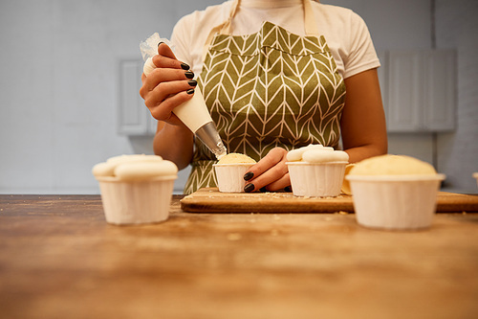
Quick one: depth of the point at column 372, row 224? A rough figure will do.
36 centimetres.
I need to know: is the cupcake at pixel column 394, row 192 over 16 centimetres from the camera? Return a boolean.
True
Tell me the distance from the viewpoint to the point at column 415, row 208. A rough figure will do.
36 centimetres.
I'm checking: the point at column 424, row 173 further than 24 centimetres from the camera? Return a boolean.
True
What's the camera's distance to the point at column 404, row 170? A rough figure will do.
36 centimetres.
